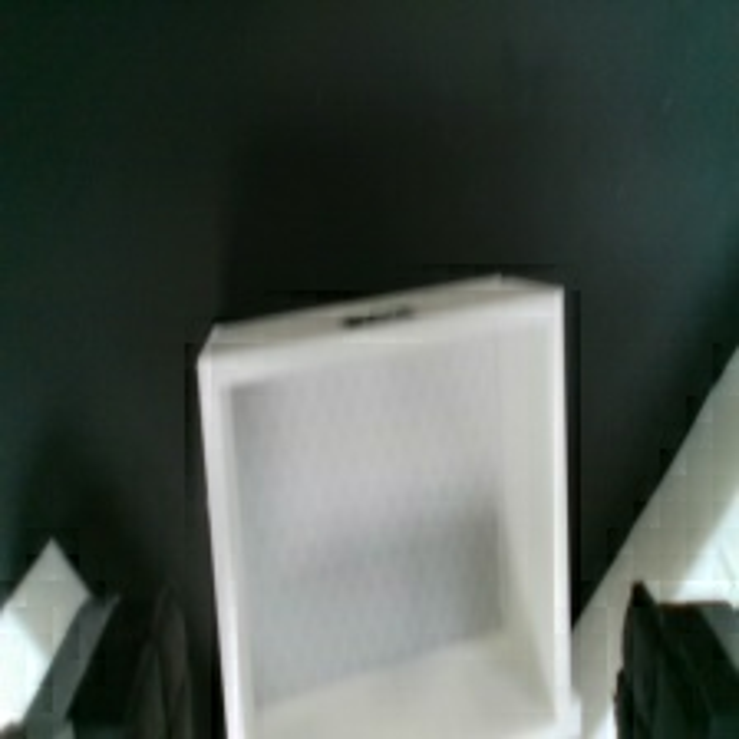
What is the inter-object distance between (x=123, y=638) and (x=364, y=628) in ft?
0.41

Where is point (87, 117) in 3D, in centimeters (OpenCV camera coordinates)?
(-9.0, -4.4, 16.4)

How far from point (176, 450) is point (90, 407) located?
1.09 inches

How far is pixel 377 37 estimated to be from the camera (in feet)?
0.59

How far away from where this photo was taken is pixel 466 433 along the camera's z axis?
19.4 centimetres

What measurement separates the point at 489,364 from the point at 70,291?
143 mm

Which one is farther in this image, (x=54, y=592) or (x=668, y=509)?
(x=668, y=509)

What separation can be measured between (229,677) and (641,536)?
161mm

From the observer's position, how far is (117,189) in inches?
6.60

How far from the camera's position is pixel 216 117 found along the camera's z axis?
172 mm

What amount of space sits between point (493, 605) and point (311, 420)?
8.2cm

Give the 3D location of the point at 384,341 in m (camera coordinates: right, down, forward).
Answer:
(0.003, -0.003, 0.144)

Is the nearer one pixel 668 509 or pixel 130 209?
pixel 130 209

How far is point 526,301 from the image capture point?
5.97 inches

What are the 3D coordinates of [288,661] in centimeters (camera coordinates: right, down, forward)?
(-3.1, 6.0, 18.8)

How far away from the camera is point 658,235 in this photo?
207mm

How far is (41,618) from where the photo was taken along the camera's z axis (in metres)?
0.15

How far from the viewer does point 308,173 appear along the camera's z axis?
0.18m

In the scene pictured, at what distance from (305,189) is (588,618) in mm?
146

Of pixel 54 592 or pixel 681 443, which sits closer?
pixel 54 592

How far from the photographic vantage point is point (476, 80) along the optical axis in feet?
0.62
